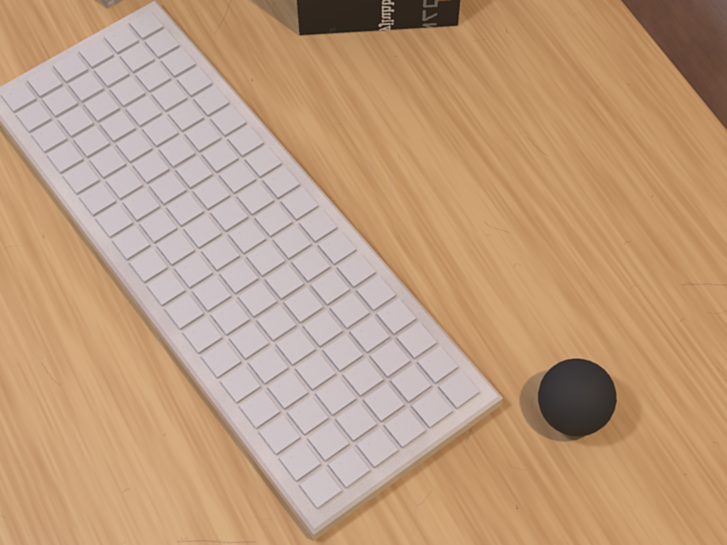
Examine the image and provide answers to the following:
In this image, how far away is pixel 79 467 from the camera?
734 mm

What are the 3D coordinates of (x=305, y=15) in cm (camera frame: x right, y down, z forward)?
(-3.7, -16.6, 86.0)

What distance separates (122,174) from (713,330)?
36.3 centimetres

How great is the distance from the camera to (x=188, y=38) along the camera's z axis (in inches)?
33.94

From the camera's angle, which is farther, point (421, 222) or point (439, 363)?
point (421, 222)

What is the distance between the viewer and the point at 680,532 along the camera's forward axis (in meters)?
0.714

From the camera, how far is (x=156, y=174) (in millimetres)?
807

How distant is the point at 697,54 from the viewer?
4.718 ft

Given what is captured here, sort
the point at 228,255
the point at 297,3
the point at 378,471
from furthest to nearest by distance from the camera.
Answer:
the point at 297,3
the point at 228,255
the point at 378,471

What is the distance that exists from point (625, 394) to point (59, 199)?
0.355m

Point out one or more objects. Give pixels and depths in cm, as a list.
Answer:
- ball (577, 397): 70.8 cm

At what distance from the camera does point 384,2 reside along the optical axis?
0.854 meters

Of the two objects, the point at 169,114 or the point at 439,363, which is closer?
the point at 439,363

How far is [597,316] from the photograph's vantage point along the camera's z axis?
777mm

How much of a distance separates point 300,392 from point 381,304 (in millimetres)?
71

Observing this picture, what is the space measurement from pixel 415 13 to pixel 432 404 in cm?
27.6

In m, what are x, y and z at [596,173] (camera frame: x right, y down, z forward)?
(0.144, -0.061, 0.825)

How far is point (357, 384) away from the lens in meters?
0.739
